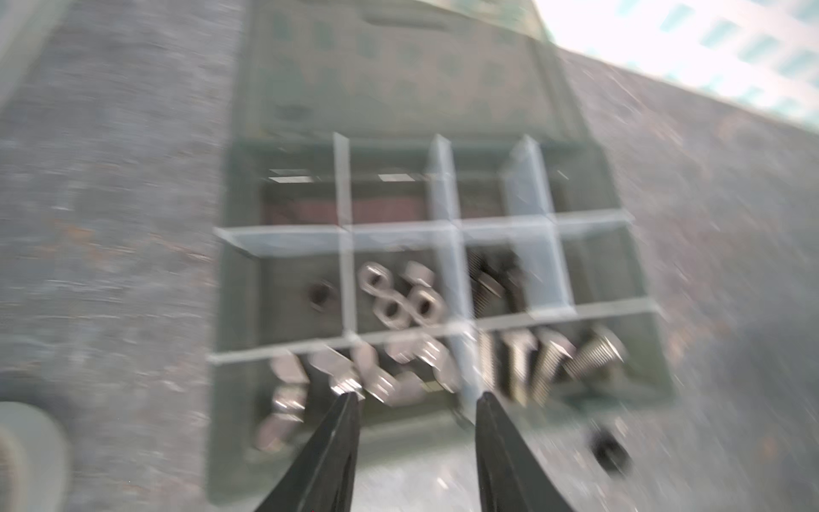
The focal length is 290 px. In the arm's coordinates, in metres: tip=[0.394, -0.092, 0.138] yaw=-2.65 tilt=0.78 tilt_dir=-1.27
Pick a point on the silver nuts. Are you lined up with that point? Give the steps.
Silver nuts: at (395, 381)
Where the gripper would land if lowered straight down: (382, 376)
Gap right in the image ≈ 0.008 m
Gap up in the image ≈ -0.003 m
Image right, in the arm's axes = (cos(yaw), sin(yaw)) = (cos(-2.65), sin(-2.65)) = (-0.882, -0.472)
Image up, in the arm's axes = (-sin(yaw), cos(yaw)) = (0.472, -0.882)
Move = gap right × image right + gap up × image up = 0.008 × (-0.882, -0.472) + (-0.003) × (0.472, -0.882) = (-0.008, -0.001) m
New position = tip + move = (0.394, -0.092) + (-0.008, -0.001) = (0.386, -0.093) m
Distance to move = √((-0.008)² + (-0.001)²) = 0.008 m
Lined up (within 0.02 m)? 0.008 < 0.02, so yes
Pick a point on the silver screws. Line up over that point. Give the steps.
Silver screws: at (545, 368)
Where the gripper would land if lowered straight down: (382, 376)
Gap right in the image ≈ 0.125 m
Gap up in the image ≈ 0.002 m
Image right, in the arm's axes = (cos(yaw), sin(yaw)) = (cos(-2.65), sin(-2.65)) = (-0.882, -0.472)
Image up, in the arm's axes = (-sin(yaw), cos(yaw)) = (0.472, -0.882)
Move = gap right × image right + gap up × image up = 0.125 × (-0.882, -0.472) + 0.002 × (0.472, -0.882) = (-0.109, -0.061) m
New position = tip + move = (0.394, -0.092) + (-0.109, -0.061) = (0.285, -0.153) m
Distance to move = √((-0.109)² + (-0.061)²) = 0.125 m
Lined up before moving (within 0.02 m)? 0.125 ≥ 0.02, so no
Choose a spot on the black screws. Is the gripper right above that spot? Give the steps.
Black screws: at (492, 280)
Where the gripper would land if lowered straight down: (382, 376)
Gap right in the image ≈ 0.084 m
Gap up in the image ≈ 0.065 m
Image right, in the arm's axes = (cos(yaw), sin(yaw)) = (cos(-2.65), sin(-2.65)) = (-0.882, -0.472)
Image up, in the arm's axes = (-sin(yaw), cos(yaw)) = (0.472, -0.882)
Move = gap right × image right + gap up × image up = 0.084 × (-0.882, -0.472) + 0.065 × (0.472, -0.882) = (-0.043, -0.097) m
New position = tip + move = (0.394, -0.092) + (-0.043, -0.097) = (0.351, -0.189) m
Distance to move = √((-0.043)² + (-0.097)²) = 0.106 m
Lined up (within 0.02 m)? 0.106 ≥ 0.02, so no
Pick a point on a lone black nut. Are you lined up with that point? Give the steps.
Lone black nut: at (320, 295)
Where the gripper would land if lowered straight down: (382, 376)
Gap right in the image ≈ -0.047 m
Gap up in the image ≈ 0.054 m
Image right, in the arm's axes = (cos(yaw), sin(yaw)) = (cos(-2.65), sin(-2.65)) = (-0.882, -0.472)
Image up, in the arm's axes = (-sin(yaw), cos(yaw)) = (0.472, -0.882)
Move = gap right × image right + gap up × image up = -0.047 × (-0.882, -0.472) + 0.054 × (0.472, -0.882) = (0.067, -0.025) m
New position = tip + move = (0.394, -0.092) + (0.067, -0.025) = (0.461, -0.117) m
Distance to move = √(0.067² + (-0.025)²) = 0.072 m
Lined up (within 0.02 m)? 0.072 ≥ 0.02, so no
